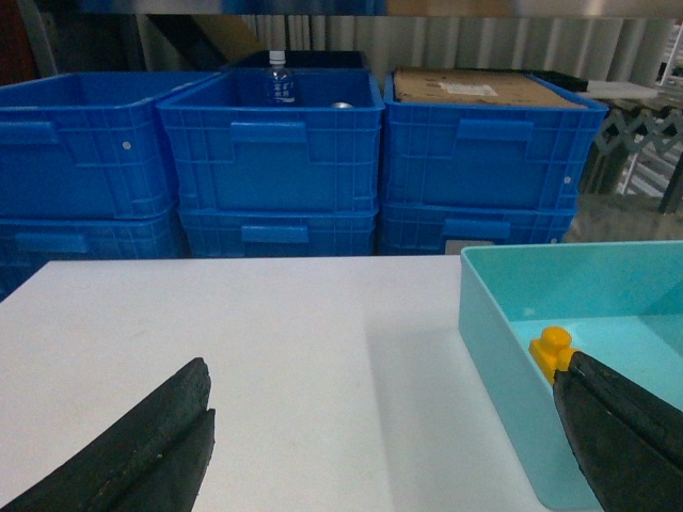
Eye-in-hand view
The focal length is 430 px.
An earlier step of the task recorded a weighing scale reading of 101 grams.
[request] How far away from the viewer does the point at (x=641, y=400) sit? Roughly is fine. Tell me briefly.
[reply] Its depth is about 9cm.
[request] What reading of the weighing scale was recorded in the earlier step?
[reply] 101 grams
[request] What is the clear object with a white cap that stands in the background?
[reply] A bottle
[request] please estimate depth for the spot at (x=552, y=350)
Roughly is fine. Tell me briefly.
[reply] It's about 40cm away.
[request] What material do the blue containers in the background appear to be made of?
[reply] Plastic
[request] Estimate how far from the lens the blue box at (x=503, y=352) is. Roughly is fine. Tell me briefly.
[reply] 36cm.
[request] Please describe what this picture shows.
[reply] The picture shows a white table with a teal bin holding a small yellow-orange object at the right, two dark gripper fingers in the foreground, and stacked blue crates behind the table.
